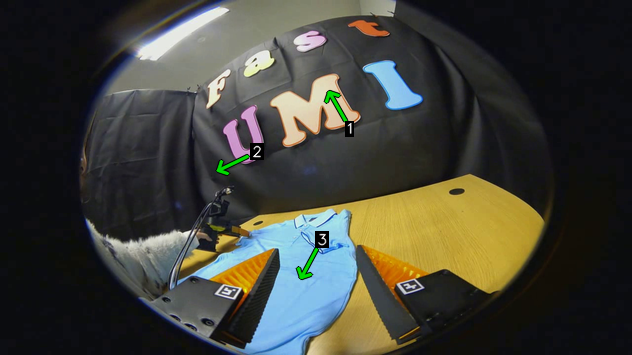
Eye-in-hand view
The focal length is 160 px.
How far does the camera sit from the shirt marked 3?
About 26.1 cm

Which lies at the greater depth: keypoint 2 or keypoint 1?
Keypoint 2

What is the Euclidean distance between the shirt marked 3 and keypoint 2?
About 92.4 cm

